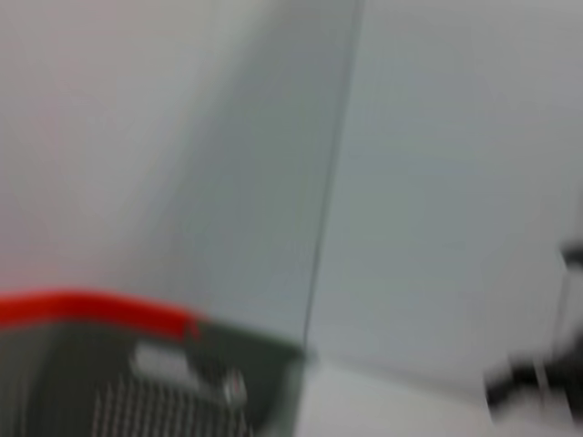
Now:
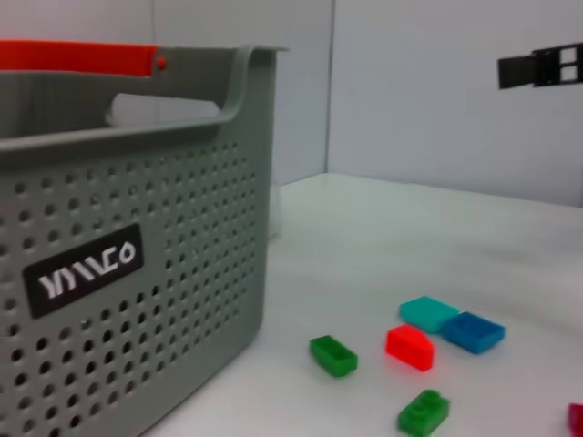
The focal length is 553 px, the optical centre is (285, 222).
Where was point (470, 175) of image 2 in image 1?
[441, 364]
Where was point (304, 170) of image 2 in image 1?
hidden
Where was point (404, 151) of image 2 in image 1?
[379, 334]
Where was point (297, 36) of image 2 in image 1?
[288, 228]
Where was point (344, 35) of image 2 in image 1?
[328, 224]
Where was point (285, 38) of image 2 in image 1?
[278, 232]
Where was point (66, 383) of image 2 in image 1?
out of view
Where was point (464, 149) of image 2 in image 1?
[435, 340]
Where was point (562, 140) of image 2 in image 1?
[524, 342]
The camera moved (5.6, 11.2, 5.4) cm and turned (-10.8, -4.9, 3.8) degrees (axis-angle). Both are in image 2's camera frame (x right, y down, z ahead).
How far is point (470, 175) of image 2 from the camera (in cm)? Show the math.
In image 1: (441, 364)
Lens distortion: small
Corrected for the turn = (441, 364) rotated by (10.8, 4.9, -3.8) degrees = (494, 247)
Parallax in y = 247 − 175 = 72 px
Pixels from centre = 247 − 222 = 25 px
Depth = (focal length × move down − pixels from centre × move ahead) ÷ parallax = (553 × 11.2 − 25 × 5.4) ÷ 72 = (6193.6 − 135) ÷ 72 = 6058.6 ÷ 72 = 84.1 cm
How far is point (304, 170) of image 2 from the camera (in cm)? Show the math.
In image 1: hidden, so can't triangulate
Depth ≈ 88.5 cm
